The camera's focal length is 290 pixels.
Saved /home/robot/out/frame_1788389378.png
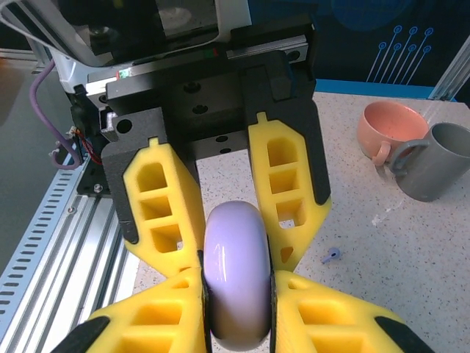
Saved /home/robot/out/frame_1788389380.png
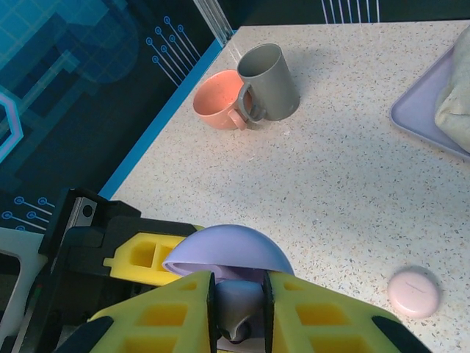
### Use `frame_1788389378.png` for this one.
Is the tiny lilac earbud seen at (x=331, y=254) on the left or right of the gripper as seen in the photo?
right

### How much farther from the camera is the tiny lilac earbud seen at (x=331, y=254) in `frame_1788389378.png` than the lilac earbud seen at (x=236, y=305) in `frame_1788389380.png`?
33.2 cm

